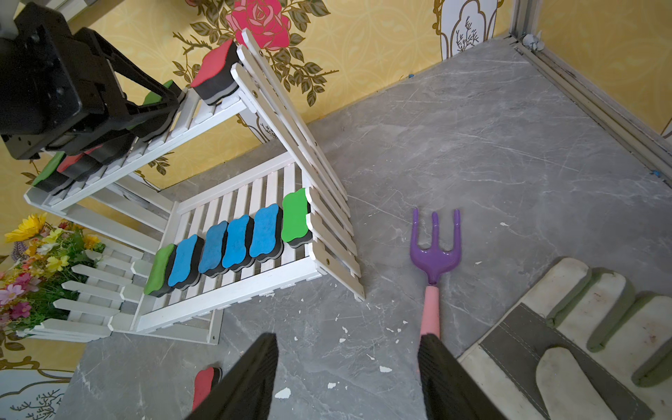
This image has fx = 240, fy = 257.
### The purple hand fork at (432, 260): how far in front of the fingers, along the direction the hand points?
21.9 cm

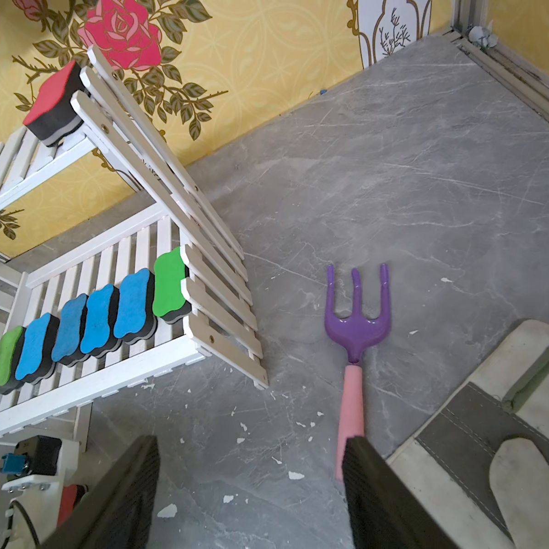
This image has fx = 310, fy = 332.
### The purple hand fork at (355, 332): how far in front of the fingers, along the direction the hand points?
22.1 cm

